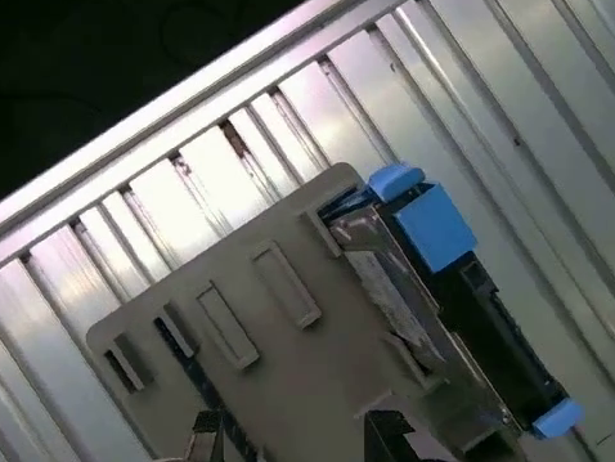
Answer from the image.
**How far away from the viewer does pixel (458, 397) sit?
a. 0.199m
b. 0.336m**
b. 0.336m

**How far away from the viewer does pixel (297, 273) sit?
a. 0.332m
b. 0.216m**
a. 0.332m

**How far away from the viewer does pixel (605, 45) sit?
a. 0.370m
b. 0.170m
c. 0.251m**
a. 0.370m

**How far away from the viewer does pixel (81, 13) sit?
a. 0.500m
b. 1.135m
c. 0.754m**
b. 1.135m

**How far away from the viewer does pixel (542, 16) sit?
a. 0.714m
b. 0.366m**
b. 0.366m

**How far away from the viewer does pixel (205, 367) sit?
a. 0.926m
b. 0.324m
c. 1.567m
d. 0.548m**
b. 0.324m

